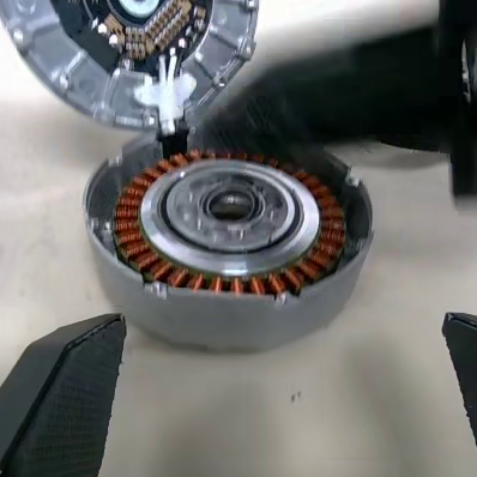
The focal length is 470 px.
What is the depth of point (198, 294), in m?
0.116
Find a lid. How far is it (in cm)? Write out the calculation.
Pixel: (136, 65)
Endpoints: (30, 66), (241, 66)
Size in pixels = 241 − 30 = 211 px
Real size ≈ 6.9 cm
Distance = focal length × real size ÷ size in pixels = 470 × 6.9 ÷ 211 = 15.4 cm
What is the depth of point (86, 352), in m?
0.080
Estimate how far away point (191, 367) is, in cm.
13.2
